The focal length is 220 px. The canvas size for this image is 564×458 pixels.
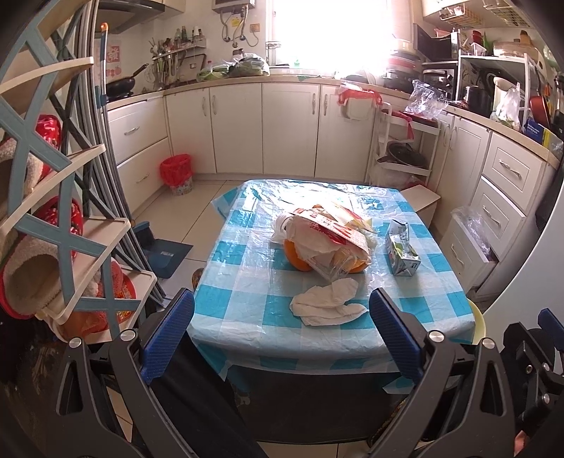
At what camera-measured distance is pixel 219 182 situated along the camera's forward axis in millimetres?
1608

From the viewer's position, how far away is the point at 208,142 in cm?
142.8

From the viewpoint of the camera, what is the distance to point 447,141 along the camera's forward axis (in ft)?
2.884

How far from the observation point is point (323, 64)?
4.625ft

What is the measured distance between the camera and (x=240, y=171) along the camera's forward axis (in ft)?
5.109

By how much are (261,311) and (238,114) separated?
1.352 m

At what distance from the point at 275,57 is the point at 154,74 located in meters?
1.121

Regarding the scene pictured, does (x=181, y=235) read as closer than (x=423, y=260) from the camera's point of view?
No

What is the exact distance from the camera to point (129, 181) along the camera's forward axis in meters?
1.072

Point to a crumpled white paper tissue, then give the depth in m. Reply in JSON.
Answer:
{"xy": [325, 305], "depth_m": 0.302}

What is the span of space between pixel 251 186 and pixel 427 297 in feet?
1.723

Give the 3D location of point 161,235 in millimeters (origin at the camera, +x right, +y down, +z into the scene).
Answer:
(-680, 33, 1118)

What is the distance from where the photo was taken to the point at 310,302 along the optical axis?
1.013 feet

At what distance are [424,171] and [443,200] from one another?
0.233m

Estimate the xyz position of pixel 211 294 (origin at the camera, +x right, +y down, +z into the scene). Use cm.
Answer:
(-10.9, 10.3, 32.3)

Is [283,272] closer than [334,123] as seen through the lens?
Yes

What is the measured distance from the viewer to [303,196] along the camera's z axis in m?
0.584

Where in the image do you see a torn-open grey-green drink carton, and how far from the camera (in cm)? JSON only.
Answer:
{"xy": [403, 252], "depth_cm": 35.4}

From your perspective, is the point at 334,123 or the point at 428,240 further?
the point at 334,123

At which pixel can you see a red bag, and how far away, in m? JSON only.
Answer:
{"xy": [176, 173], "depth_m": 1.351}

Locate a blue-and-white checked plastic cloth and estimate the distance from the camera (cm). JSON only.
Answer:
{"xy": [243, 254], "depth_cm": 40.3}
